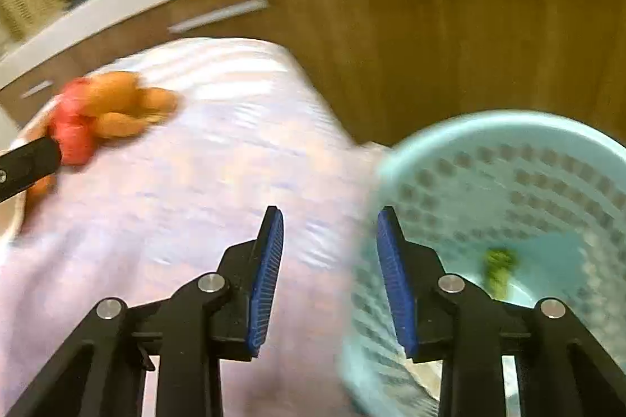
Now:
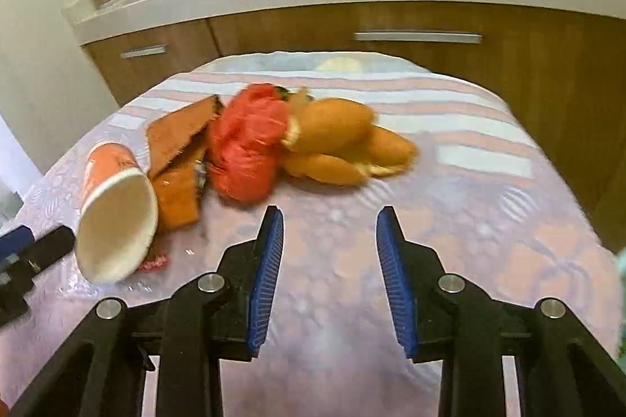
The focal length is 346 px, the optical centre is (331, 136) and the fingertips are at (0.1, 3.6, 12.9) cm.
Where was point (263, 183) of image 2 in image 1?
[83, 148]
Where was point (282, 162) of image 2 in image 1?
[93, 128]
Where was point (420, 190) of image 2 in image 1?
[178, 124]
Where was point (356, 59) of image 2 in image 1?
[168, 47]
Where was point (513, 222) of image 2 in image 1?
[244, 129]
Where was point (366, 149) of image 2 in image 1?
[143, 105]
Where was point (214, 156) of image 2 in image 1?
[55, 135]
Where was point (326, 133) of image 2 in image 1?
[109, 98]
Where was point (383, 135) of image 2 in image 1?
[153, 91]
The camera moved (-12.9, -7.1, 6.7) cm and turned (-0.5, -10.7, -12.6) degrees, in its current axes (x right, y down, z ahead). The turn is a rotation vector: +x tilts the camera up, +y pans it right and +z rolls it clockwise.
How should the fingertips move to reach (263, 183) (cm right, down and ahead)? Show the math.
Match in image 1: (83, 148)
Lens distortion: too large to triangulate
Depth by eye ≈ 23.3 cm
Right of the camera ≈ -4.7 cm
Down from the camera ≈ 3.3 cm
From the fingertips = (right, down, depth) − fingertips = (-4.7, 3.3, 23.3) − (0.1, 3.6, 12.9) = (-4.8, -0.3, 10.4) cm
Between the fingers? no
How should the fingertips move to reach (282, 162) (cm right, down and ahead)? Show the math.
Match in image 1: (93, 128)
Lens distortion: too large to triangulate
Depth by eye ≈ 24.0 cm
Right of the camera = (x − centre x) × depth ÷ focal length = (282 − 331) × 24.0 ÷ 346 = -3.4 cm
Down from the camera = (y − centre y) × depth ÷ focal length = (162 − 136) × 24.0 ÷ 346 = 1.8 cm
From the fingertips = (right, down, depth) − fingertips = (-3.4, 1.8, 24.0) − (0.1, 3.6, 12.9) = (-3.5, -1.8, 11.1) cm
Between the fingers? no
